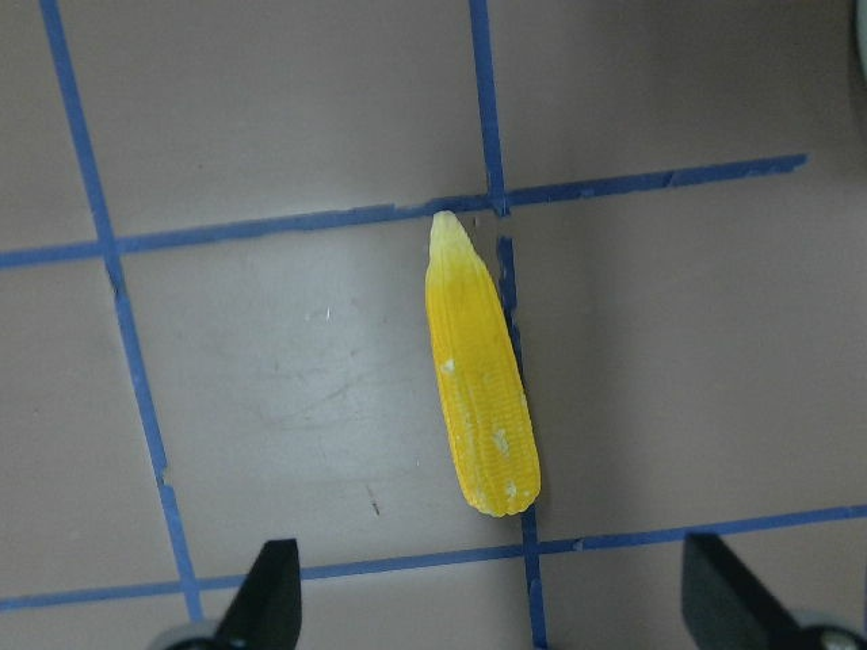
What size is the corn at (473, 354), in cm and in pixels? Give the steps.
True span ≈ 18.1 cm
Edge pixels: (443, 211), (507, 513)
Span in pixels = √((507 - 443)² + (513 - 211)²) = 309 px
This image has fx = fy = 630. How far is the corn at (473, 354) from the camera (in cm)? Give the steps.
Distance from the camera = focal length · true span / span in pixels = 630 · 18.1 / 309 = 36.9 cm
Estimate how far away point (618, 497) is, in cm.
42.1
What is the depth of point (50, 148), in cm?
35.8
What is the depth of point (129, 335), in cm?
38.8
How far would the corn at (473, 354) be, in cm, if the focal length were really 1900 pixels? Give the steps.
Distance from the camera = focal length · true span / span in pixels = 1900 · 18.1 / 309 = 111.3 cm
